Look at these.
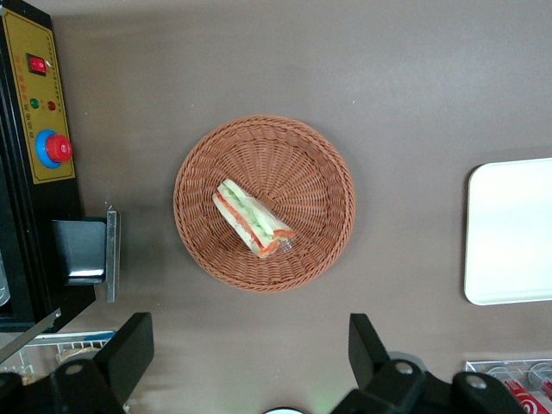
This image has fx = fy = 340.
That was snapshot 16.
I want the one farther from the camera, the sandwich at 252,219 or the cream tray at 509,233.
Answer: the cream tray
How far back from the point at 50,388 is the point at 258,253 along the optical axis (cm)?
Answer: 38.0 centimeters
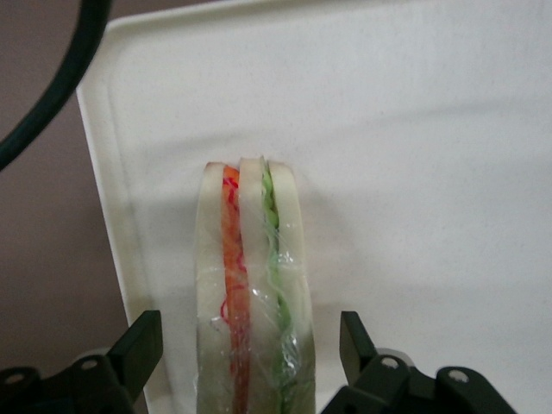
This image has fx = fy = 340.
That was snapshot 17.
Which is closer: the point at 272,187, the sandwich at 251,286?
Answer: the sandwich at 251,286
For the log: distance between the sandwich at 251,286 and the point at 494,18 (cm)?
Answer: 17.0 centimeters
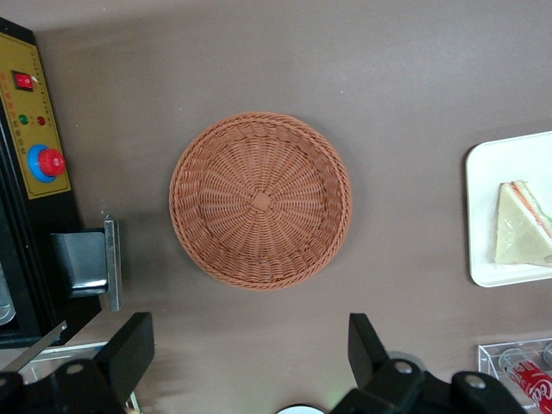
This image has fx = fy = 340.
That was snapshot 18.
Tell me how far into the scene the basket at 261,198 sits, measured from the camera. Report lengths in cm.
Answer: 57.5 centimeters
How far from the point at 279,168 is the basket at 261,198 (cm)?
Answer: 5.9 centimeters
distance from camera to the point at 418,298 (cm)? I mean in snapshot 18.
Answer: 63.0 centimeters
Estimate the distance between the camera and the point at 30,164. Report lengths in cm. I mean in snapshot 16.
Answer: 46.7 centimeters
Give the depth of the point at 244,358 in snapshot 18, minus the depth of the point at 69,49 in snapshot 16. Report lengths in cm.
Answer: 13.1 centimeters
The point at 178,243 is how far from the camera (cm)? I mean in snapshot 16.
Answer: 61.8 centimeters
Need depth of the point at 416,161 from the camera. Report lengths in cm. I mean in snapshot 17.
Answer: 17.7 centimeters
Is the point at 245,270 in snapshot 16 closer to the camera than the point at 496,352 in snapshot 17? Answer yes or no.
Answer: no
